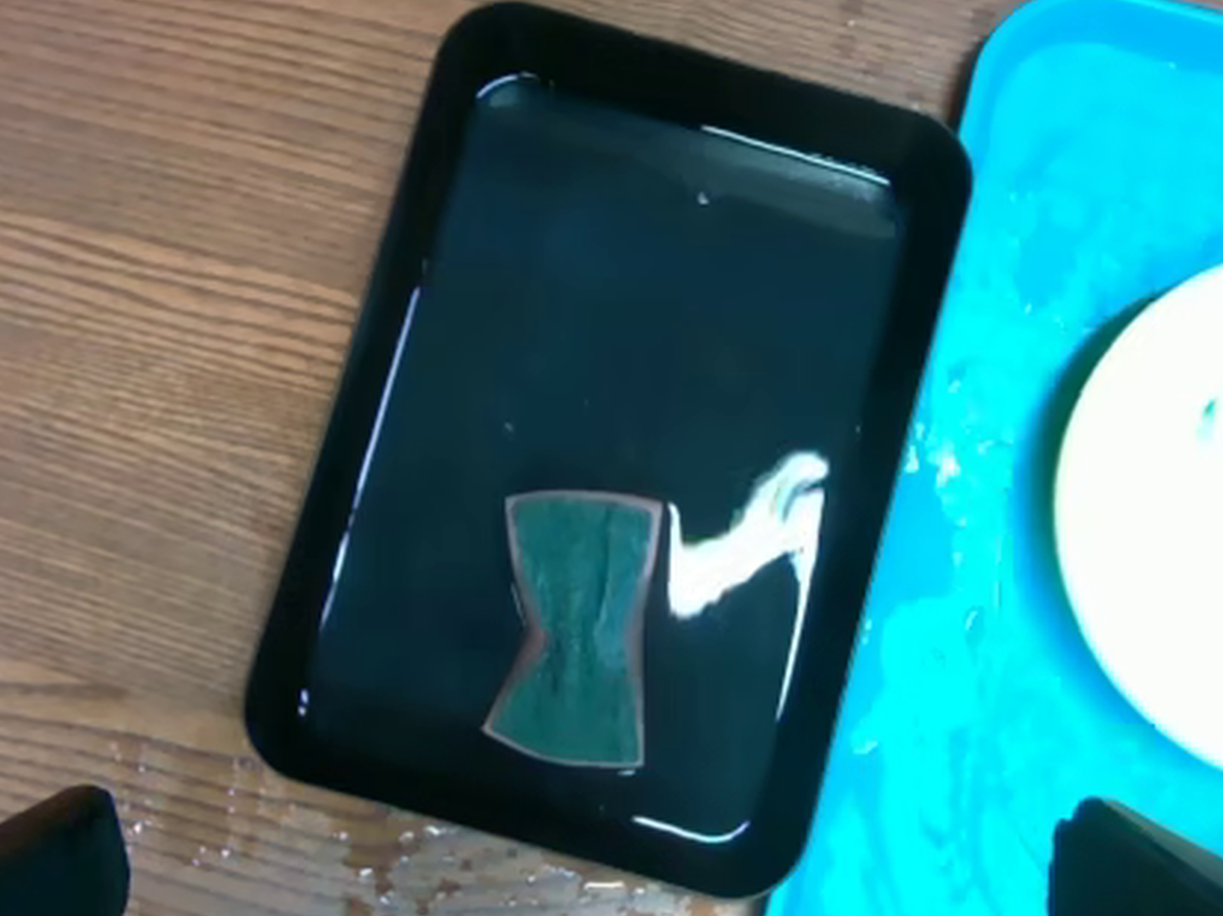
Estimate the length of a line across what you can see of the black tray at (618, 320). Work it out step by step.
Physical span ≈ 27.7 cm
Edge pixels: (506, 836), (720, 61)
Span in pixels = √((720 - 506)² + (836 - 61)²) = 804 px
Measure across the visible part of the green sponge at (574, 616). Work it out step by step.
Physical span ≈ 9.1 cm
Edge pixels: (562, 764), (585, 490)
Span in pixels = √((585 - 562)² + (764 - 490)²) = 275 px
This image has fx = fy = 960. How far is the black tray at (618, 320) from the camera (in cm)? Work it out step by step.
Depth = focal length · physical span / span in pixels = 960 · 27.7 / 804 = 33.1 cm
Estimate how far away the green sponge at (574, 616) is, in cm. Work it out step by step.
Depth = focal length · physical span / span in pixels = 960 · 9.1 / 275 = 31.8 cm
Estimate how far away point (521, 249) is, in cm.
35.3
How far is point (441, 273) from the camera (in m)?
0.352
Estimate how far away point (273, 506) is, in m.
0.348
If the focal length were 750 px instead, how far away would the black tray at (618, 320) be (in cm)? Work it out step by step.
Depth = focal length · physical span / span in pixels = 750 · 27.7 / 804 = 25.8 cm
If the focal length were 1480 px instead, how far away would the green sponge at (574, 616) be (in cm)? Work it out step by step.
Depth = focal length · physical span / span in pixels = 1480 · 9.1 / 275 = 49.0 cm
